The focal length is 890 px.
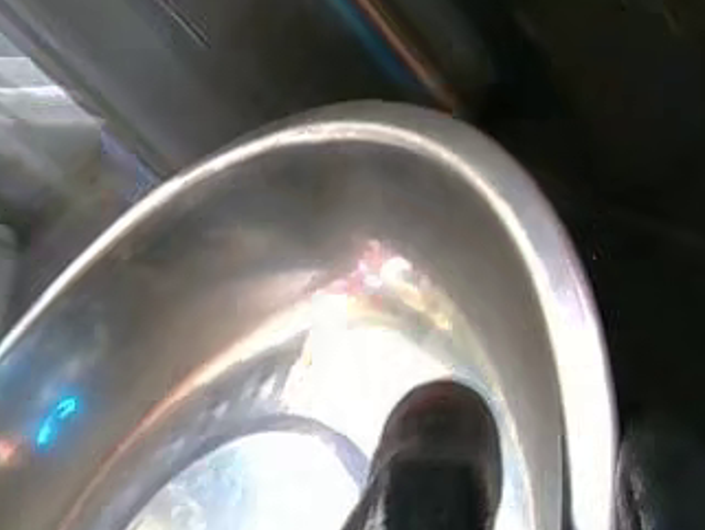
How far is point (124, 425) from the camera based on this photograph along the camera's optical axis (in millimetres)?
208

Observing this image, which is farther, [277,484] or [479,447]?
[277,484]

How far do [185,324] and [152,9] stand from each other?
0.088 m

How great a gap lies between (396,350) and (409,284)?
12mm

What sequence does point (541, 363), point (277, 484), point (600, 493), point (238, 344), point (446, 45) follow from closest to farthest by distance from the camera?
point (600, 493) < point (541, 363) < point (277, 484) < point (238, 344) < point (446, 45)

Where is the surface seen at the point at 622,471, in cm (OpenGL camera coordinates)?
(2.5, -1.9, -7.6)

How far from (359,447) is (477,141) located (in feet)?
0.199

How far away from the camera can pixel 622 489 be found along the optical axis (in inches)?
2.92

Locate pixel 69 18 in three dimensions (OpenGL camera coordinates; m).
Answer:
(-0.073, 0.064, -0.244)

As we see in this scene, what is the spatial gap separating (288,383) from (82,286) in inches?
2.27

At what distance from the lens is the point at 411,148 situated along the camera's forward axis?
138 mm

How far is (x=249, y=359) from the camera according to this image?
19.3 cm

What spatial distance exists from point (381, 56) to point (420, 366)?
4.65 inches

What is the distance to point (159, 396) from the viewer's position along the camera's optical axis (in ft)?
0.677

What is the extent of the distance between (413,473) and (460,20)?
201 millimetres

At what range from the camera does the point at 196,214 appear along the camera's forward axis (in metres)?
0.190

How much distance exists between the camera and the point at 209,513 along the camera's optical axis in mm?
181

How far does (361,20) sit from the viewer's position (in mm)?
241

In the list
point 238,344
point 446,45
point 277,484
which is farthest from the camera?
point 446,45

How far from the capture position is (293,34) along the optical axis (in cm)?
24.0

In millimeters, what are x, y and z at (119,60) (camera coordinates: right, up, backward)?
(-62, 54, -249)

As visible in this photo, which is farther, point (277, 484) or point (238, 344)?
point (238, 344)
